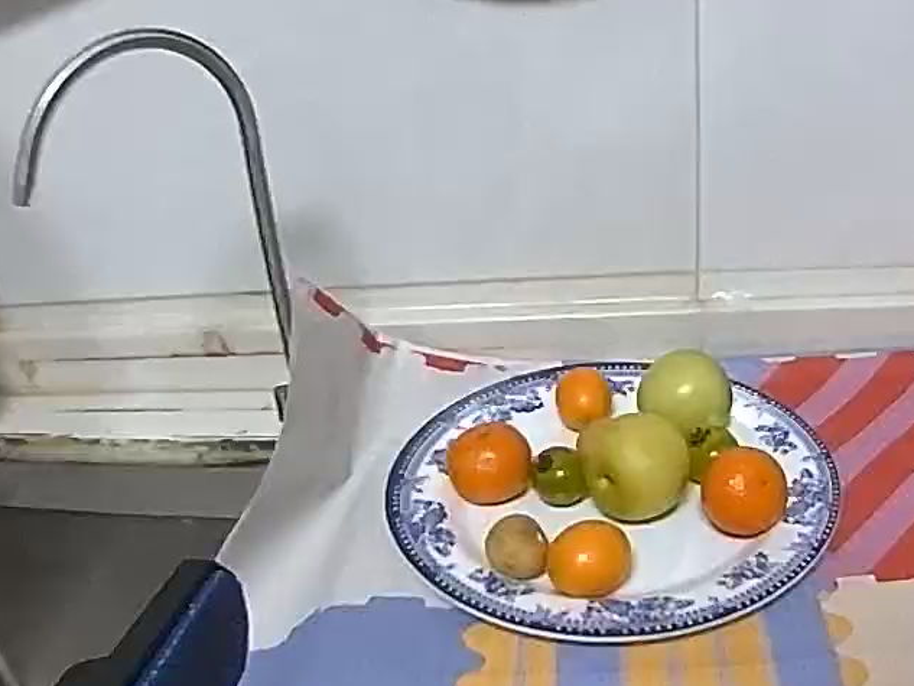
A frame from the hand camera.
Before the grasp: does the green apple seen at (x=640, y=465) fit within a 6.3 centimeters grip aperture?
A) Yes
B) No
A)
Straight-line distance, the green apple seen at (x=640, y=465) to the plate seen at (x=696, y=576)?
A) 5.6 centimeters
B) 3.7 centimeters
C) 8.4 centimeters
A)
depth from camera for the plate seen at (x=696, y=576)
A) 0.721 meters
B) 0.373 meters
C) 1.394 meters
B)
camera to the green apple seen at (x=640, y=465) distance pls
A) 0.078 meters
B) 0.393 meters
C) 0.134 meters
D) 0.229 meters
B)
